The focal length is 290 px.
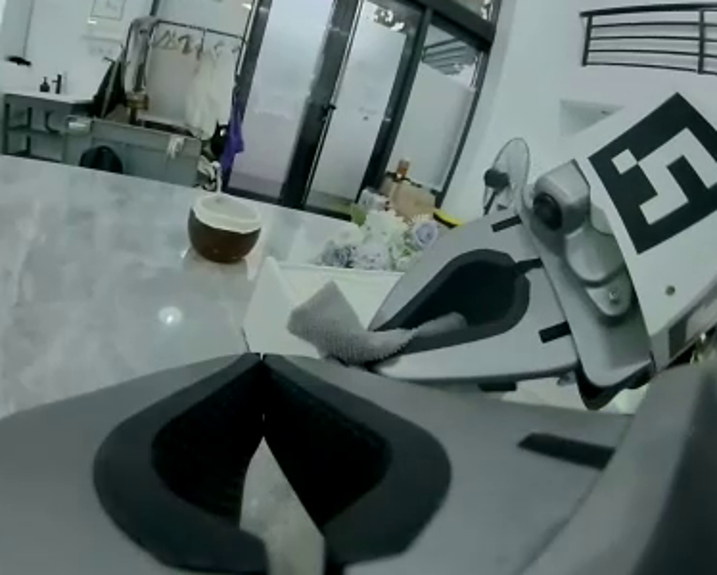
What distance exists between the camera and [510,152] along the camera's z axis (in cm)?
273.6

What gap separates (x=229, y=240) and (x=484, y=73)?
12.198 ft

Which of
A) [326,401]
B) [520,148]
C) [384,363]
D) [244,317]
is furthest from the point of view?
[520,148]

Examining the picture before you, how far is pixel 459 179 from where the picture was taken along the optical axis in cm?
318.5

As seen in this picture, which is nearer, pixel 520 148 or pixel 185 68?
pixel 185 68

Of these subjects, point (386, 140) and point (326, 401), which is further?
point (386, 140)

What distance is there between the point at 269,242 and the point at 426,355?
367 mm

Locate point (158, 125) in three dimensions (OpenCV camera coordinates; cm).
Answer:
(-167.9, -137.5, 181.5)

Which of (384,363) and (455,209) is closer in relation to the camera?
(384,363)

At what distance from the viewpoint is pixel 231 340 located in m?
0.25

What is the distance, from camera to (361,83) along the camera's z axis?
7.947 ft

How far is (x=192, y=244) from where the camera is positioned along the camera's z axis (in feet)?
1.07

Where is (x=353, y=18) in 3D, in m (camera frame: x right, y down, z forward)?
(0.151, -2.463, 2.044)

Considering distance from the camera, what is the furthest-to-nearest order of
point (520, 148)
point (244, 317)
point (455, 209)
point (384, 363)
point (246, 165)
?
point (455, 209) → point (520, 148) → point (246, 165) → point (244, 317) → point (384, 363)

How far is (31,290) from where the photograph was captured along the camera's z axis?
159 mm

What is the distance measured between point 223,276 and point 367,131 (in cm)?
284.4

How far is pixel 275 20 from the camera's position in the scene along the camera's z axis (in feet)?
5.91

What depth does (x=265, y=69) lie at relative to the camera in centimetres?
202.5

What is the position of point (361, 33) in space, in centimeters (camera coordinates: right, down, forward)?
(20.5, -234.9, 215.4)

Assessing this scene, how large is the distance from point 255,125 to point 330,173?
35.63 inches

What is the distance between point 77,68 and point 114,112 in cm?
56.9

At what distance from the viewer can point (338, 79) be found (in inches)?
91.28

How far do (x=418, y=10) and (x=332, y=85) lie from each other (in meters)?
1.27
